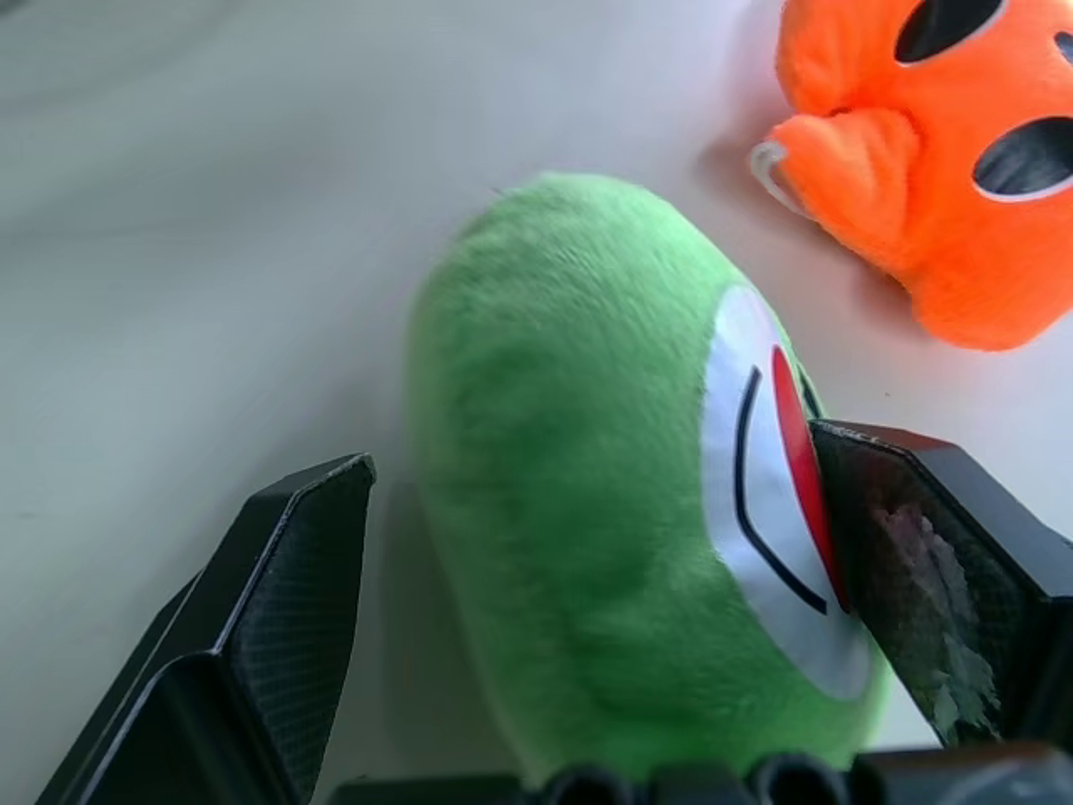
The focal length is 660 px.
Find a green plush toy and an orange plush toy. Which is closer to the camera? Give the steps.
Green plush toy: pixel (609, 386), depth ~ 7.7 cm
Orange plush toy: pixel (926, 146), depth ~ 13.5 cm
Compare the depths: 7.7 < 13.5
Answer: green plush toy
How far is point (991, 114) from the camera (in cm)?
12.9
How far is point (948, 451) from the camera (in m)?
0.08
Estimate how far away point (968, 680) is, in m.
0.07
